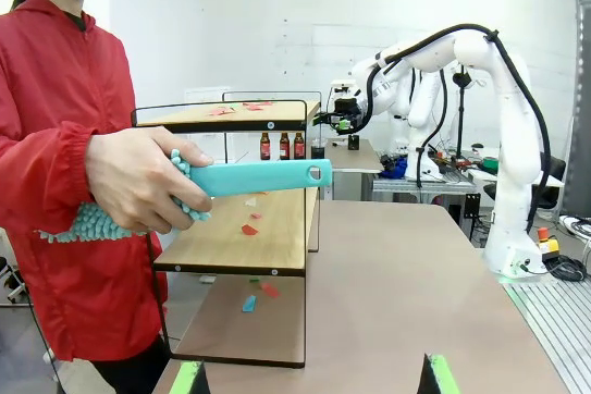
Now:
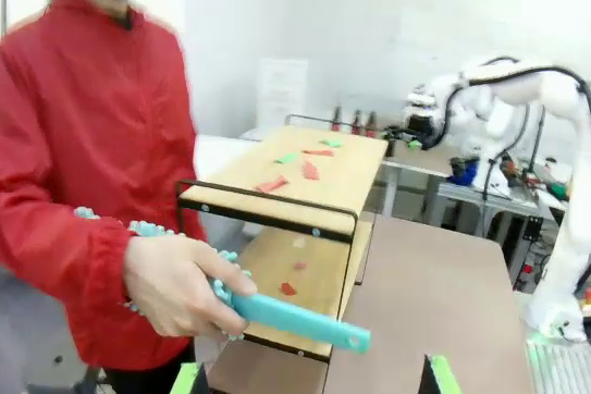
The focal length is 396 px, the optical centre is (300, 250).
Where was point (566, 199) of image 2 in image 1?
[498, 172]
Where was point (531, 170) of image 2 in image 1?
[460, 156]
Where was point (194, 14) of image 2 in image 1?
hidden
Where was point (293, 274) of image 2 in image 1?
[251, 221]
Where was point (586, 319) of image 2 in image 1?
[545, 256]
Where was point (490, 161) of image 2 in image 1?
[418, 150]
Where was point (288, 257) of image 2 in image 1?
[243, 213]
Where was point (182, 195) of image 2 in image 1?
[137, 125]
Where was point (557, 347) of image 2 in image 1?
[525, 284]
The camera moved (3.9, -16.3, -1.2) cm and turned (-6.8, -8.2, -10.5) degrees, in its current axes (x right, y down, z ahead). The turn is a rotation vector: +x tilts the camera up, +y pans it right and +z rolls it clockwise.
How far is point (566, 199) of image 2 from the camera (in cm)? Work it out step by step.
In image 1: (498, 172)
Lens distortion: too large to triangulate
Depth ≈ 186.7 cm
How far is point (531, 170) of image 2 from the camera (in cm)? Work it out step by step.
In image 1: (460, 156)
Lens distortion: too large to triangulate
Depth ≈ 223.8 cm
